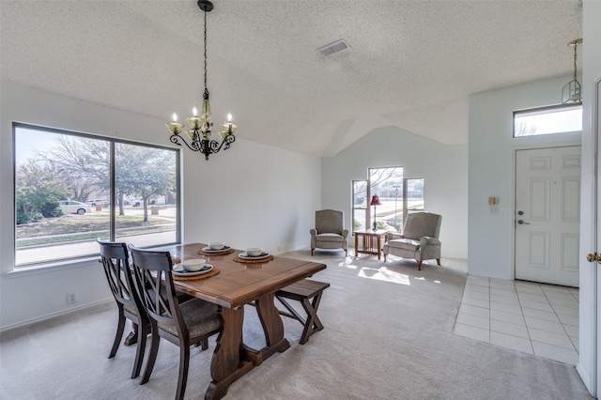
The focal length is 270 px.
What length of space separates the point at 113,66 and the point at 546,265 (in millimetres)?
6127

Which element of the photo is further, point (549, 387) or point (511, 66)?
point (511, 66)

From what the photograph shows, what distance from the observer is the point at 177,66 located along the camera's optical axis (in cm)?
324

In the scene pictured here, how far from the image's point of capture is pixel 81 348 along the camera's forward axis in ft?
7.77

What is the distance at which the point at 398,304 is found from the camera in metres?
3.26

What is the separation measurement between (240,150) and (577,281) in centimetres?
553

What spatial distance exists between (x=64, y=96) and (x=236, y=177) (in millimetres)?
2641

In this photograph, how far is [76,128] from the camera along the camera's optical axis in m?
3.15

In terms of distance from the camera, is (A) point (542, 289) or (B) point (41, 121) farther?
(A) point (542, 289)

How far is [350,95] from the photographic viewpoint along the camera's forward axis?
441 cm

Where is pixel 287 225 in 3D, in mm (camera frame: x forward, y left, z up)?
(6434, 303, -617)

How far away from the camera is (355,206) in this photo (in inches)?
278

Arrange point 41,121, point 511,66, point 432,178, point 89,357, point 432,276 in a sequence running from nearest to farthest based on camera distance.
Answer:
1. point 89,357
2. point 41,121
3. point 511,66
4. point 432,276
5. point 432,178

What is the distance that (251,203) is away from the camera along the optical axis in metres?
5.47

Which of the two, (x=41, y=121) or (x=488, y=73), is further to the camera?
(x=488, y=73)

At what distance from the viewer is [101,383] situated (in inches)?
75.9

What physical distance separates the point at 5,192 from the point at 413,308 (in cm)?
449

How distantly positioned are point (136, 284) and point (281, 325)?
1188 millimetres

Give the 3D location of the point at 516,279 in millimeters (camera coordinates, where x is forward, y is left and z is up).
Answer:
(4031, -3226, -1188)

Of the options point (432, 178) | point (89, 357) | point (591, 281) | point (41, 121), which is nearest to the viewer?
point (591, 281)

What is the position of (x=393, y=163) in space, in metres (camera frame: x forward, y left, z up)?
(6.38, -2.21, 0.86)

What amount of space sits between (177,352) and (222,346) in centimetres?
77

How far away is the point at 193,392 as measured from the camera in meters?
1.83
